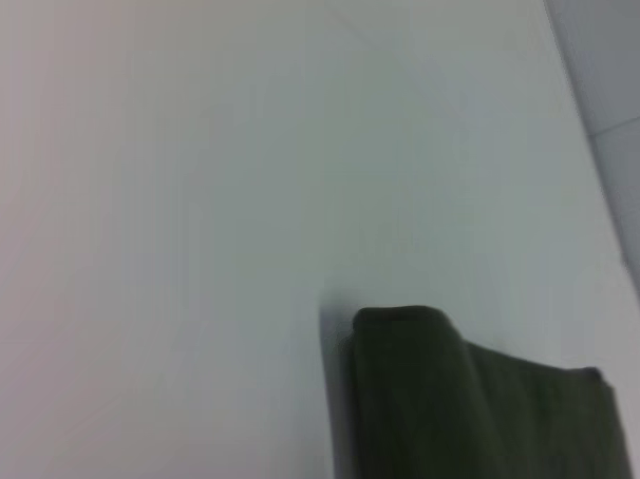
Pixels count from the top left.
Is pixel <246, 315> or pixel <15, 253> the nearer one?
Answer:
pixel <15, 253>
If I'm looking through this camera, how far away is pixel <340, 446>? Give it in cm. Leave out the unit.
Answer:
25.0
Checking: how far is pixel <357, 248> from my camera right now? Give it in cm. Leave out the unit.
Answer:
31.0
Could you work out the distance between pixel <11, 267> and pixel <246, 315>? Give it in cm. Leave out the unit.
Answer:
8.6
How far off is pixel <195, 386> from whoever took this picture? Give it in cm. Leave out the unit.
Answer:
20.3
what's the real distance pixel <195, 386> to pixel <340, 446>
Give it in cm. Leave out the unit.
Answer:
7.5
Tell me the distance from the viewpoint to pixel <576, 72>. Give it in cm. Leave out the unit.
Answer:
93.4
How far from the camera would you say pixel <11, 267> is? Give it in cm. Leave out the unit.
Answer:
16.8
